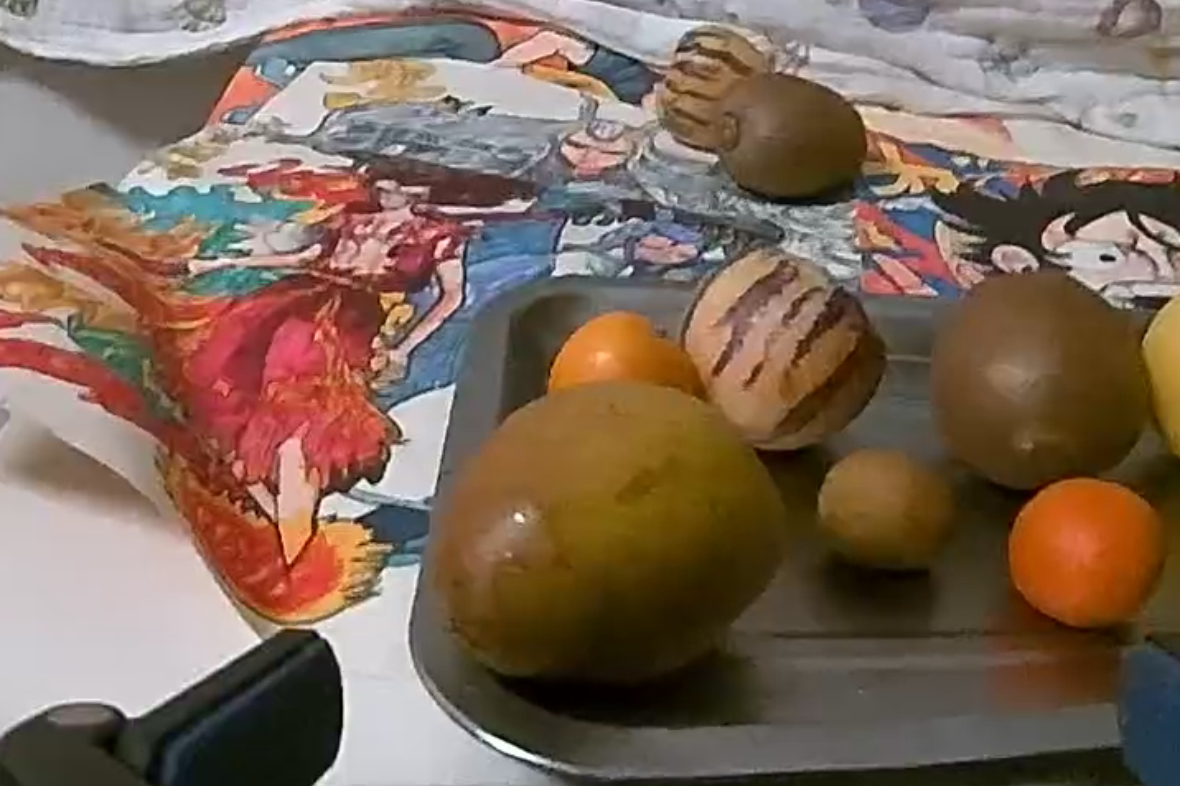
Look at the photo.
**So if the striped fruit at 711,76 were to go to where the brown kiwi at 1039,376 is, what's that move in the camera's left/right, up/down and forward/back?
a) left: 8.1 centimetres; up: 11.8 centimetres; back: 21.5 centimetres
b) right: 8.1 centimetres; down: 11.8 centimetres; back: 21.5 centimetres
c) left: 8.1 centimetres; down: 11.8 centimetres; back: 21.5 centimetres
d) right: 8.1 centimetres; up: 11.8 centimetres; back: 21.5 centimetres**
b

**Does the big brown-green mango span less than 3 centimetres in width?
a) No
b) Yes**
a

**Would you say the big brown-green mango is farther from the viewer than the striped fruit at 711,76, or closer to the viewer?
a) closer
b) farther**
a

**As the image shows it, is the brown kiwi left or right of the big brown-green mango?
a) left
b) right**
b

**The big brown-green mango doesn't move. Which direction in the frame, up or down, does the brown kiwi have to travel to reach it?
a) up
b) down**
b

